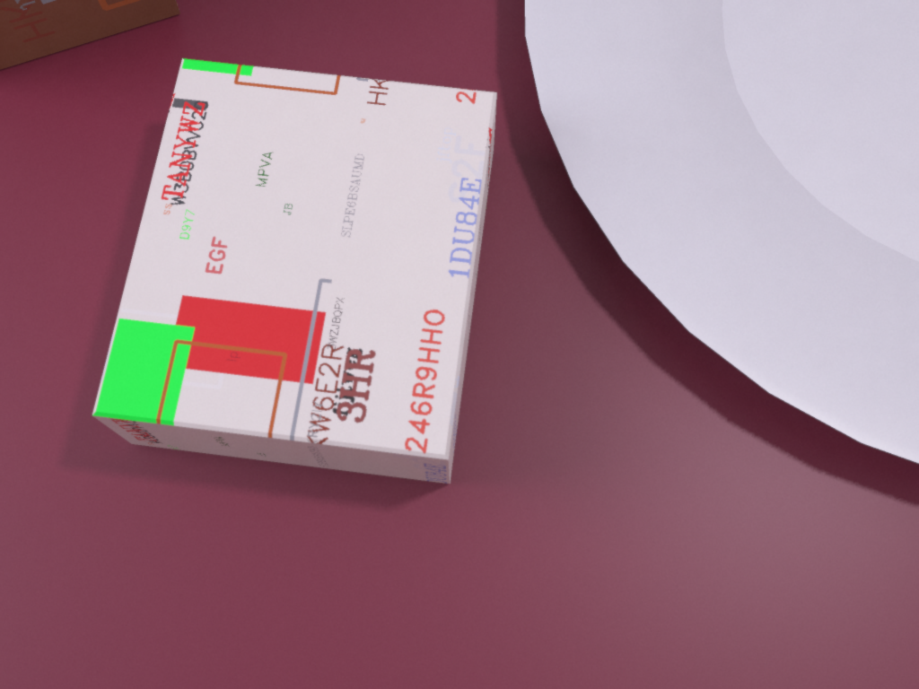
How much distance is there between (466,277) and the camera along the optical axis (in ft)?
0.72

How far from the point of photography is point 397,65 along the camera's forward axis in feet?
0.89

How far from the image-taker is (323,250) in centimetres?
22.1

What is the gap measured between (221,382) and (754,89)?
15.7 cm

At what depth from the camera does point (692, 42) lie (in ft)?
0.86

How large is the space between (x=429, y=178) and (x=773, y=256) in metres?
0.09

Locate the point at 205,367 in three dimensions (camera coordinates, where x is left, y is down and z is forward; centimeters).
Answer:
(5.4, 0.5, 21.3)

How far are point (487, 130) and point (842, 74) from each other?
10.3 centimetres

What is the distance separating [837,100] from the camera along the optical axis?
0.857ft

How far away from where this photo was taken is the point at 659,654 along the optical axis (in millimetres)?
221

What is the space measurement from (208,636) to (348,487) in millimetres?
45

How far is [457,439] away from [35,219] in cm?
12.3

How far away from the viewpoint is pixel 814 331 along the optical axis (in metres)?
0.23

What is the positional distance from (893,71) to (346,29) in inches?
5.79

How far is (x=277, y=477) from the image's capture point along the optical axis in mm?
233

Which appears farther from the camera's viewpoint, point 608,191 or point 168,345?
point 608,191

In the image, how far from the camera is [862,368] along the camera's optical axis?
0.748 feet

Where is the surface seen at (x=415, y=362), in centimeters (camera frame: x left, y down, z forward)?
(0.9, 0.4, 21.3)

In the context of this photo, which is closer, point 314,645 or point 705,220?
point 314,645

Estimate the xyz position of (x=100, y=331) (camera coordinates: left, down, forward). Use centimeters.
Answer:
(8.9, -0.3, 24.5)

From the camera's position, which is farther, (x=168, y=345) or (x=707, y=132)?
(x=707, y=132)
